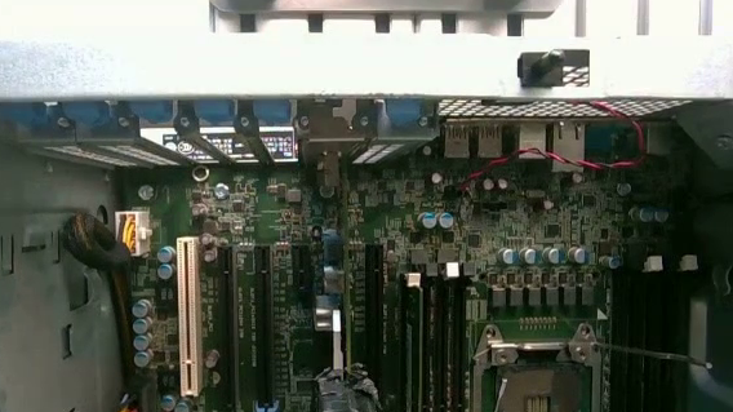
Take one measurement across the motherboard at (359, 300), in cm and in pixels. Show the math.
Real span ≈ 27.5 cm
Edge pixels: (133, 300), (613, 300)
Span in pixels = 613 - 133 = 480 px
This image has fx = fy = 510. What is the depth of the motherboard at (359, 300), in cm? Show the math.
Depth = focal length * real span / span in pixels = 510 * 27.5 / 480 = 29.2 cm
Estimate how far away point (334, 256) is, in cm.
22.8
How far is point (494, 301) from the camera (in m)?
0.287
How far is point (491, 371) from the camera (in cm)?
29.2
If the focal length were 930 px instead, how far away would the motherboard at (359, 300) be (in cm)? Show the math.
Depth = focal length * real span / span in pixels = 930 * 27.5 / 480 = 53.3 cm
